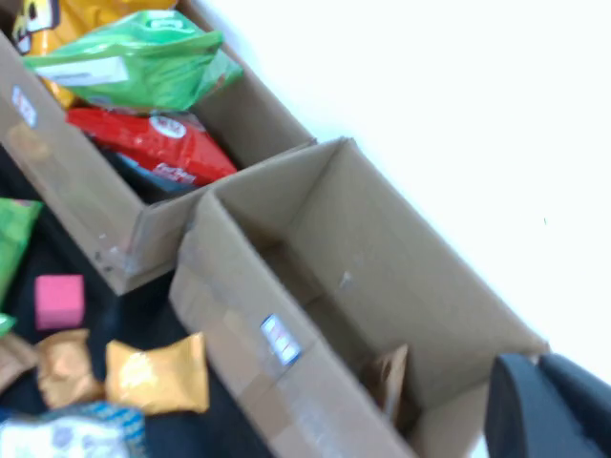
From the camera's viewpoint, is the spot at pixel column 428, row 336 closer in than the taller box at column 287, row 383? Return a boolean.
false
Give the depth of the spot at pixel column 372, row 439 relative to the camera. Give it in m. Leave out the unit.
0.410
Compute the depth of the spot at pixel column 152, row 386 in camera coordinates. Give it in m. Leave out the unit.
0.524
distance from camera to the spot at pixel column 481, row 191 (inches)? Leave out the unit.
20.1
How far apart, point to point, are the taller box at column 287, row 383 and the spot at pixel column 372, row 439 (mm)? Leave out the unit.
86
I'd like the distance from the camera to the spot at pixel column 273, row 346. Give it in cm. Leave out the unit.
46.1
